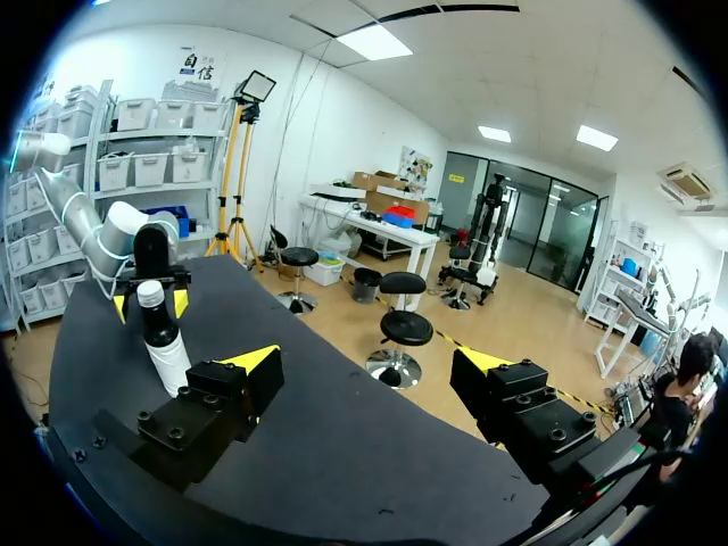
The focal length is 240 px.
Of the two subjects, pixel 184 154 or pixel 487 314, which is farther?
pixel 487 314

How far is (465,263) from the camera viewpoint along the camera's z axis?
10.691 ft

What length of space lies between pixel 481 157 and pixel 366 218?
13.565 ft

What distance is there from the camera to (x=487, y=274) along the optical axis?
273.8 centimetres

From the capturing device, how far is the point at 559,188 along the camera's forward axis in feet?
11.990

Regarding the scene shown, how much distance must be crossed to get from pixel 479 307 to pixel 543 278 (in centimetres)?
298.8

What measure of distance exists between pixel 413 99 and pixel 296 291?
10.670 ft

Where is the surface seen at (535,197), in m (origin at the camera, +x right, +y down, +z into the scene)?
(3.516, -1.508, 4.041)

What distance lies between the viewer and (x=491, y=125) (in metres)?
3.105

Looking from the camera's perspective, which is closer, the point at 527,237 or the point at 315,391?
the point at 315,391

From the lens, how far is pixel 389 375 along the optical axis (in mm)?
1387

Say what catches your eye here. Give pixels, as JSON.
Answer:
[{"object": "bottle", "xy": [165, 342]}]

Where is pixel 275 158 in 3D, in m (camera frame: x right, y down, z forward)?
(-1.026, -1.201, 2.288)

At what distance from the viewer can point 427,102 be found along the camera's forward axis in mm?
2990

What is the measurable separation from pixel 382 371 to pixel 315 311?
836 millimetres

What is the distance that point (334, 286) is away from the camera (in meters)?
2.462

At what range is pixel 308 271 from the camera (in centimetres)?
246.5

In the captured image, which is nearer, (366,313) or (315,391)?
(315,391)
